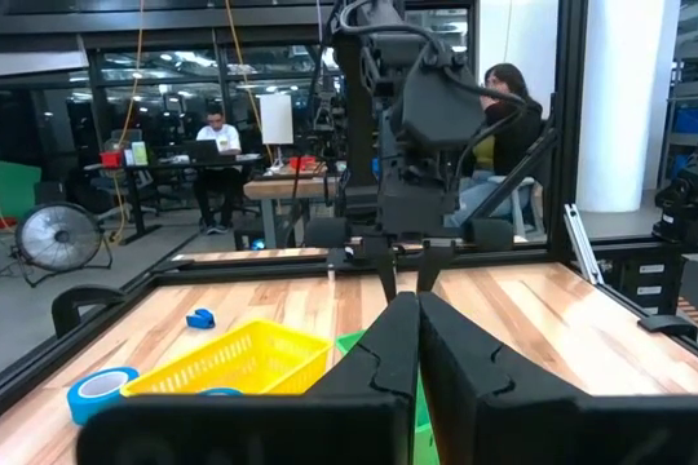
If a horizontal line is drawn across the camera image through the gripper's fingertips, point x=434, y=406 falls below it.
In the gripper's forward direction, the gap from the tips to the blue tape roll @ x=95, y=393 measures 22 centimeters.
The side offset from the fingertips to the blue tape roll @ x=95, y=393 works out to 28 centimeters left.
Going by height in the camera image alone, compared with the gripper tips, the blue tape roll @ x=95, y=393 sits lower.
